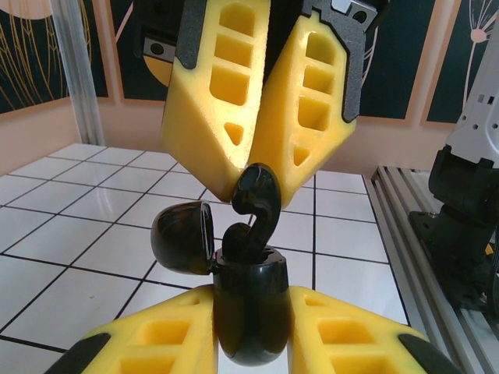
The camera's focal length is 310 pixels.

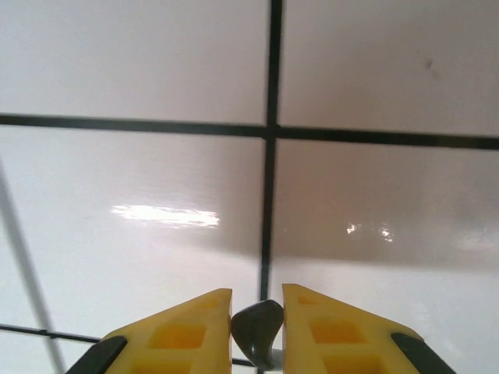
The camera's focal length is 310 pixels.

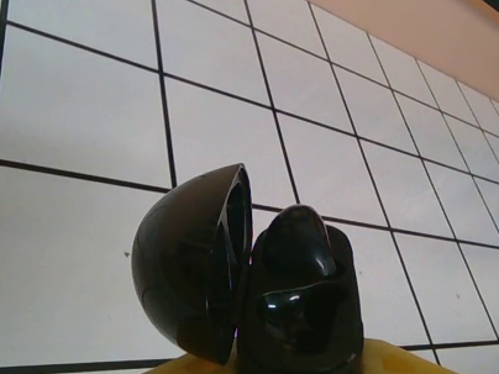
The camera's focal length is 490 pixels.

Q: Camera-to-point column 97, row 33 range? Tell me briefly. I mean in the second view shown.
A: Close to 0.087 metres.
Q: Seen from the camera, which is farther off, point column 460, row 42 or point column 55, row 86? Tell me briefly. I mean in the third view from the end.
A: Point column 55, row 86.
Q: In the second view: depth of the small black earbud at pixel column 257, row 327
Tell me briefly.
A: Its depth is about 0.091 metres.
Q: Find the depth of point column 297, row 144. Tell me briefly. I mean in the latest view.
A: Close to 0.398 metres.
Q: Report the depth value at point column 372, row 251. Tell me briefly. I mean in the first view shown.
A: Depth: 0.427 metres.
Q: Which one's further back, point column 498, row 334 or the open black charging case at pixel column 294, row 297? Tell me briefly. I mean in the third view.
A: That's point column 498, row 334.
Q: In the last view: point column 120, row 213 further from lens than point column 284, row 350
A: yes
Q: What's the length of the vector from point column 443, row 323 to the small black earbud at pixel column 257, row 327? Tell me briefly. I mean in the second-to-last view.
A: roughly 0.069 metres
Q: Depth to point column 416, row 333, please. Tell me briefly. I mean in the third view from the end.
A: 0.062 metres or so.
